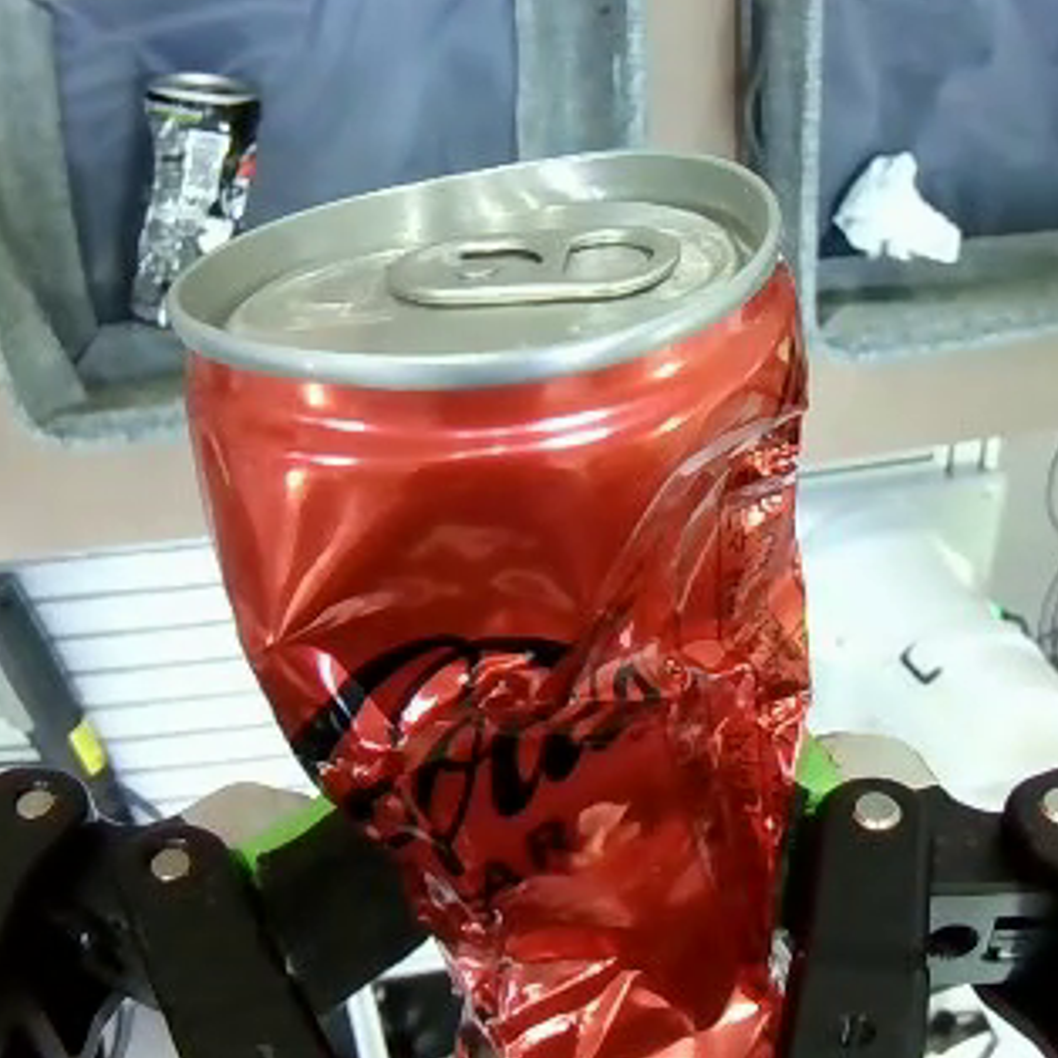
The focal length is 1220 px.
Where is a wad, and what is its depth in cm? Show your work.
Position in the image: (897, 210)
Endpoints: (860, 169), (917, 261)
Apparent size = √((917 - 860)² + (261 - 169)²) = 108 px
Real size ≈ 5.7 cm
Depth = focal length × real size / apparent size = 1220 × 5.7 / 108 = 64.4 cm
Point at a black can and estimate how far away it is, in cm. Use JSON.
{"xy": [190, 193], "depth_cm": 51.2}
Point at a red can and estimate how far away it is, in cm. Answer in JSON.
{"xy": [527, 591], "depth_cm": 9.2}
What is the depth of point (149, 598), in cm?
77.4
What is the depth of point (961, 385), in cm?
70.3
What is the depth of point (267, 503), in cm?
8.9
